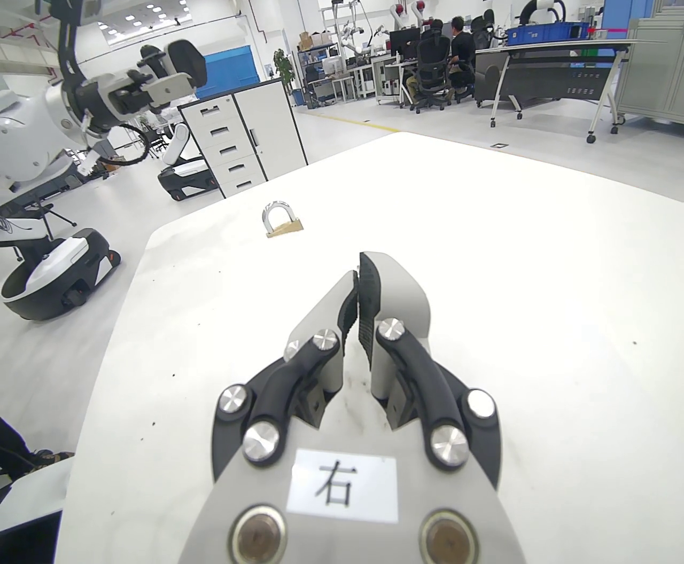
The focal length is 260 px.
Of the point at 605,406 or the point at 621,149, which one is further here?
the point at 621,149

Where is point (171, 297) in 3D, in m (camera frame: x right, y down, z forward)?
(-0.225, 0.035, 0.316)

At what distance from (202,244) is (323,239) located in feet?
0.743

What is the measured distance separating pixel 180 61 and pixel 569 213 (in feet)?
1.638

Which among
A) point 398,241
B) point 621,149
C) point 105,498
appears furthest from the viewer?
point 621,149

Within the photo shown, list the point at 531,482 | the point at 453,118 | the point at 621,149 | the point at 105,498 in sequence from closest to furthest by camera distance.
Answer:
the point at 531,482, the point at 105,498, the point at 621,149, the point at 453,118

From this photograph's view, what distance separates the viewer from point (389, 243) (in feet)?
0.930

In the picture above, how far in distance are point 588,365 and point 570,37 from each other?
3193 mm

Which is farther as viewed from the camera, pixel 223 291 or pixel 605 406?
pixel 223 291

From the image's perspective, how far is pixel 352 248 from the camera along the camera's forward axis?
293 millimetres

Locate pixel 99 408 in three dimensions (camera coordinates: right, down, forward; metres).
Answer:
(-0.228, 0.127, 0.210)

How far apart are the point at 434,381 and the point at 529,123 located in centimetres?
355.6

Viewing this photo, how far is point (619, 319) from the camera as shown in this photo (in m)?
0.159

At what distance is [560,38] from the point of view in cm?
196.3

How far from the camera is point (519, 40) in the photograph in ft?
7.348

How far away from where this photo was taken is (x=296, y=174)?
54.9 centimetres

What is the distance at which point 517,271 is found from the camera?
0.211 metres

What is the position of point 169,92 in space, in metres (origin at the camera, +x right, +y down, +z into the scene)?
(-0.201, -0.200, 0.268)

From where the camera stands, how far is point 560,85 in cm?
219.3

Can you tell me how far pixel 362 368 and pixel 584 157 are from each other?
8.331 feet

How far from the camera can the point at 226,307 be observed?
270mm

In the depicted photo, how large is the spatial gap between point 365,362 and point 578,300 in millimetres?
158

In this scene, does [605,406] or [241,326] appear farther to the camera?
[241,326]
